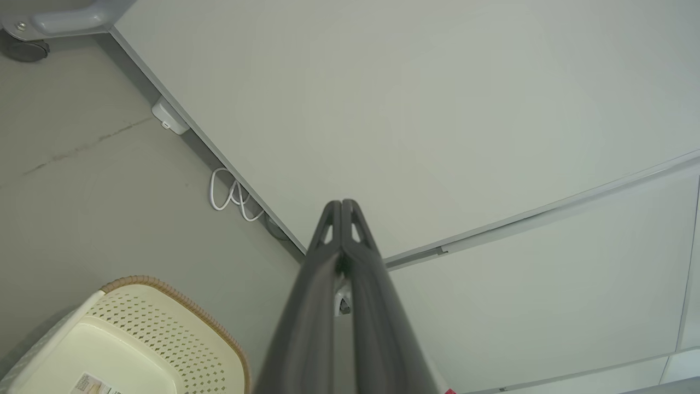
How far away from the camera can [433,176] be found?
74.7 cm

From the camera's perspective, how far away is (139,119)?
0.628 meters

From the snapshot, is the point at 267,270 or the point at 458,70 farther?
the point at 267,270

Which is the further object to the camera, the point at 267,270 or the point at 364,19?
the point at 267,270

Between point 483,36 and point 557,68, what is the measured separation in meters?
0.191

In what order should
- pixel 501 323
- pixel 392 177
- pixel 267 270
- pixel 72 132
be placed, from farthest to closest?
1. pixel 501 323
2. pixel 267 270
3. pixel 392 177
4. pixel 72 132

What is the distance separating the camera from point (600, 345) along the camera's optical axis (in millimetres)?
1148

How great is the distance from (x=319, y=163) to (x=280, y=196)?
0.555 feet

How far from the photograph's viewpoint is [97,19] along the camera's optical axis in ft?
1.721

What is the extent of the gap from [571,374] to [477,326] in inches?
28.22

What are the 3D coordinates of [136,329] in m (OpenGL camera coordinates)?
(-0.352, -0.233, -0.425)

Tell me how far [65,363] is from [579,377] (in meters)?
1.905

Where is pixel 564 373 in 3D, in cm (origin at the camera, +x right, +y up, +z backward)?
(109.3, -94.3, -129.8)

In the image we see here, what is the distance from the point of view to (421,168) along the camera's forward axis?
2.410 ft

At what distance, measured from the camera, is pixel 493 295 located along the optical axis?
1005 millimetres

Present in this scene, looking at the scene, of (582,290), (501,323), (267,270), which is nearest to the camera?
(267,270)

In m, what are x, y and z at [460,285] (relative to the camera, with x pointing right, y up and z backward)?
(0.411, -0.362, -0.988)

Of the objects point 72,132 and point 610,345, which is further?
point 610,345

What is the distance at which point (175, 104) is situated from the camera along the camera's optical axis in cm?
65.6

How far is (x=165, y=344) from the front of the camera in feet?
1.463

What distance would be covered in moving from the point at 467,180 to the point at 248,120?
2.005ft

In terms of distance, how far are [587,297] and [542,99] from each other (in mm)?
854

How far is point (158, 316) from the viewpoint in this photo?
1.349ft
